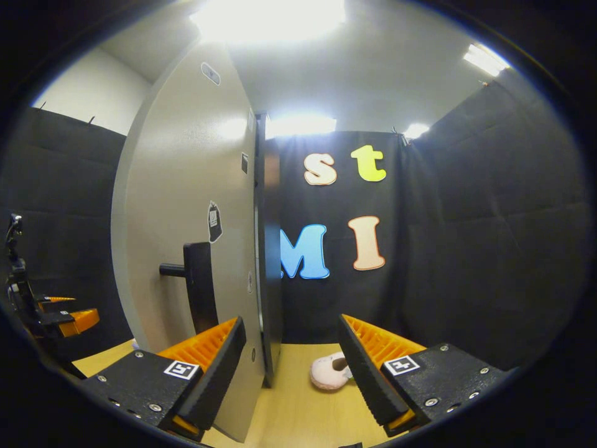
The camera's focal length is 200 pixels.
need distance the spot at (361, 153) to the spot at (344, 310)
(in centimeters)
105.4 cm
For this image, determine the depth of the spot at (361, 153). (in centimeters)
117.3 cm
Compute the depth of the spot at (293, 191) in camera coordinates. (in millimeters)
1090 mm
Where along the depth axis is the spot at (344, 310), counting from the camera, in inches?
33.6 in
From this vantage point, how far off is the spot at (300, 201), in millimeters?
1063 mm
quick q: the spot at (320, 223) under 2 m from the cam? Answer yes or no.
Yes
